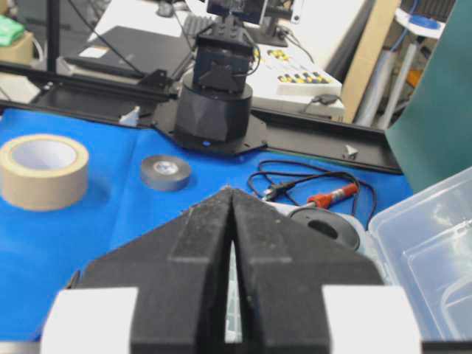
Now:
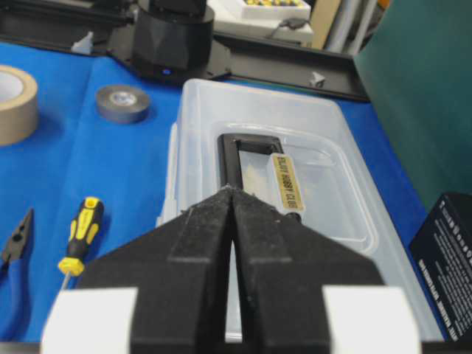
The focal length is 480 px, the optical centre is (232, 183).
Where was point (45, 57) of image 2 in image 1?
[94, 128]
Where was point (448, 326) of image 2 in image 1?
out of view
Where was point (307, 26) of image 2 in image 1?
[338, 101]
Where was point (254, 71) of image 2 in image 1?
[288, 144]
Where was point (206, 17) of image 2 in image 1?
[245, 94]
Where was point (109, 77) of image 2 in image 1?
[153, 148]
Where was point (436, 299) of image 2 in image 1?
out of view
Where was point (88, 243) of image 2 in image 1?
hidden
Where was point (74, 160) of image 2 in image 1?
[118, 224]
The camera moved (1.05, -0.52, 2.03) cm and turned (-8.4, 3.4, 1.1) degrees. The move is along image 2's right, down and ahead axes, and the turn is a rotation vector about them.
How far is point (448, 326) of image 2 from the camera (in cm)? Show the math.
In image 1: out of view, so can't triangulate
Depth by eye ≈ 46.3 cm
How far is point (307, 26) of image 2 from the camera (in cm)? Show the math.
In image 1: (338, 101)
Lens distortion: small
Corrected for the turn = (338, 101) rotated by (8.4, -3.4, -1.1) degrees = (309, 26)
Shift in x = 309 - 307 = 2 px, too small to triangulate
Depth by eye ≈ 124.0 cm
